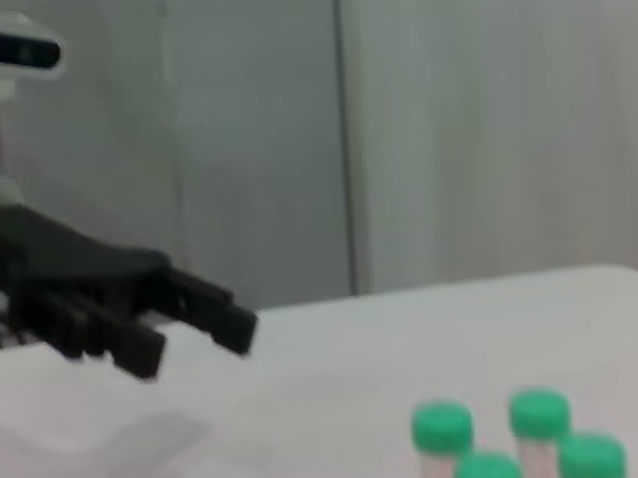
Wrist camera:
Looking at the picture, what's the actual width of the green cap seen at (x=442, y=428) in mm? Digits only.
20

